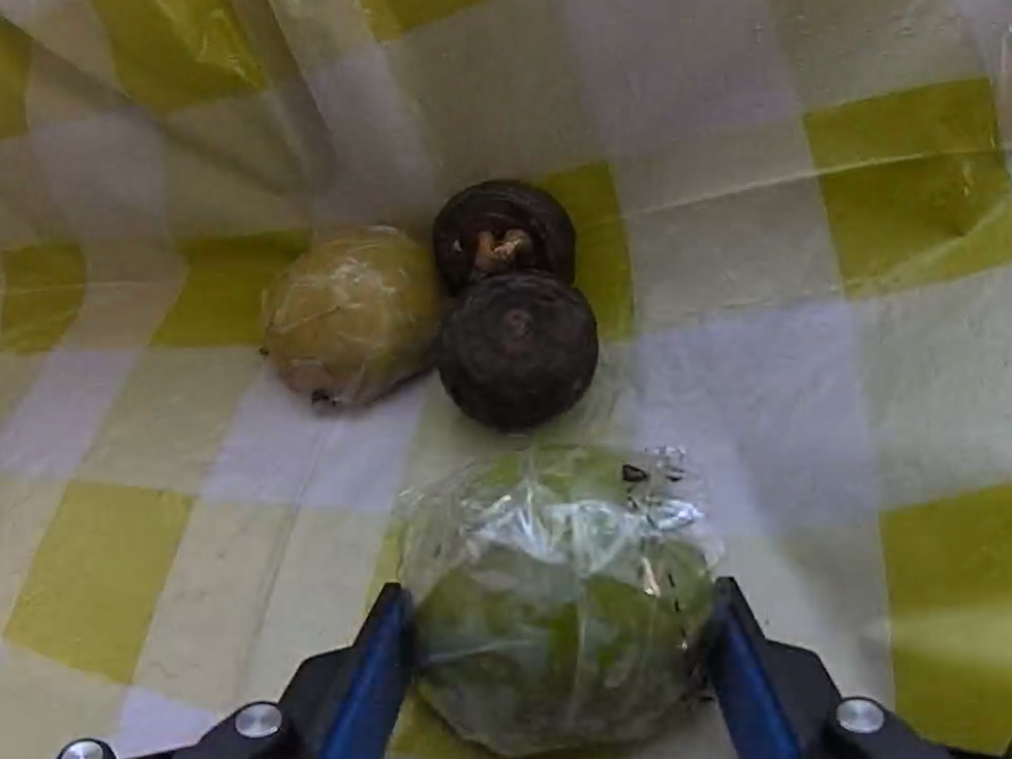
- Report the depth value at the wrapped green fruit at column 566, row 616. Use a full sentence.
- The estimated depth of the wrapped green fruit at column 566, row 616 from the camera is 9.3 centimetres.
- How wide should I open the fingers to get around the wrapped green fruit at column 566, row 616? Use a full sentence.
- Side to side, the width of the wrapped green fruit at column 566, row 616 is about 5.0 centimetres.
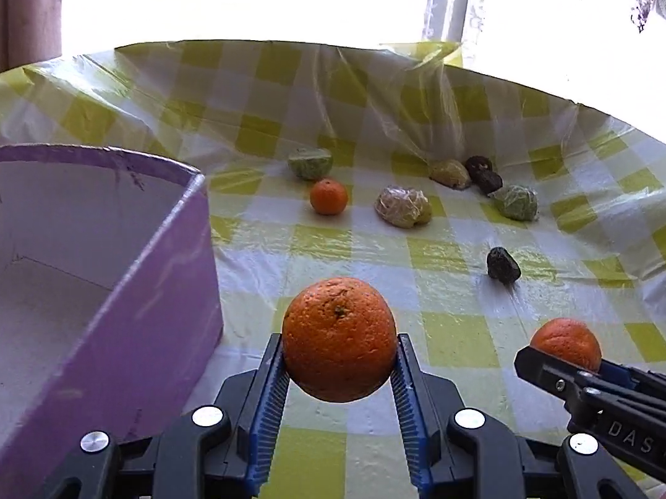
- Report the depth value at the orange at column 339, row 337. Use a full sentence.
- The estimated depth of the orange at column 339, row 337 from the camera is 10.1 centimetres.
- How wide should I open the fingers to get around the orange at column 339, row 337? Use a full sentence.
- Side to side, the width of the orange at column 339, row 337 is about 3.3 centimetres.
